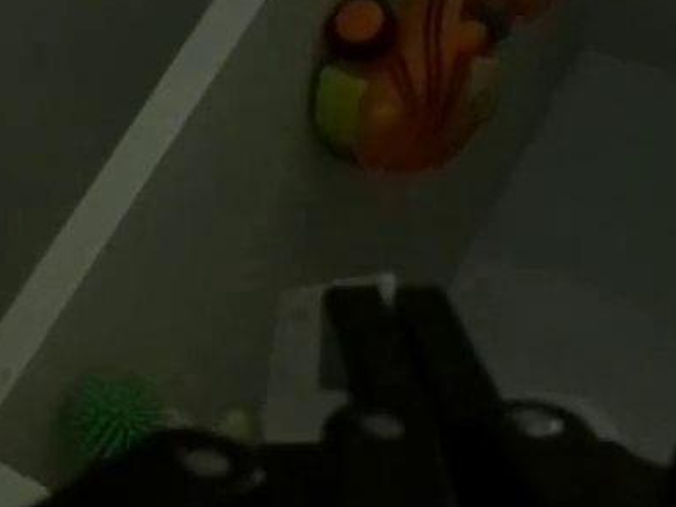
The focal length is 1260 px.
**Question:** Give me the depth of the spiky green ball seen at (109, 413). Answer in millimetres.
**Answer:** 471

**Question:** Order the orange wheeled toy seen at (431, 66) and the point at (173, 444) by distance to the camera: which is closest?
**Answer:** point at (173, 444)

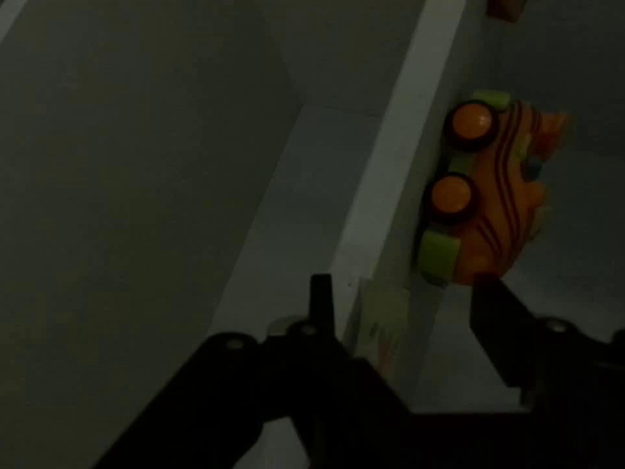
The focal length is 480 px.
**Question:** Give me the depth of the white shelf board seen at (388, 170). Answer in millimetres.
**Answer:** 215

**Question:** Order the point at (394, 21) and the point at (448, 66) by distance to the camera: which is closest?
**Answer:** point at (448, 66)

